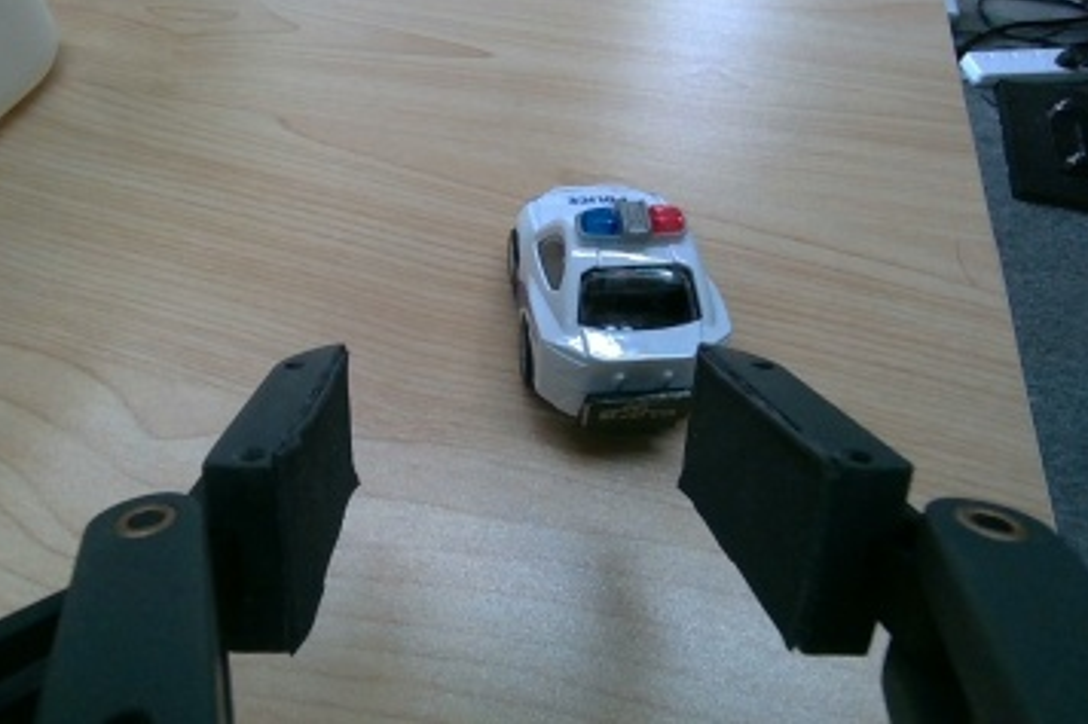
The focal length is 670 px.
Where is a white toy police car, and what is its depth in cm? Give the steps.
Pixel: (615, 288)
Opposite edges: (521, 312), (719, 298)
Span in pixels = √((719 − 521)² + (312 − 298)²) = 198 px
Actual span ≈ 4.0 cm
Depth = focal length × actual span ÷ span in pixels = 670 × 4.0 ÷ 198 = 13.5 cm
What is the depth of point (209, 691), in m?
0.048
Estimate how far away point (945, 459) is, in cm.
14.2
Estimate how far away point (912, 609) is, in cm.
6.7
